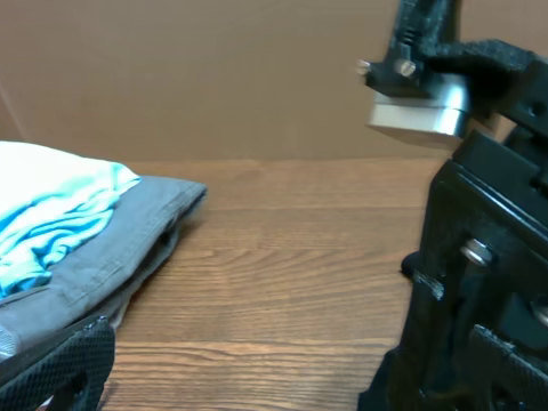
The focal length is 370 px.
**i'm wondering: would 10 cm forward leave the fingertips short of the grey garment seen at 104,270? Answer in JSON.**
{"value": true}

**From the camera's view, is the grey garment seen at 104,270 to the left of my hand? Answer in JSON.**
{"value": true}

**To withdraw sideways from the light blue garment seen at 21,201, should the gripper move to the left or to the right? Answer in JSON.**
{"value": "right"}

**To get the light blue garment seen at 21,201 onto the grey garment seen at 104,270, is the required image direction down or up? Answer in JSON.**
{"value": "down"}

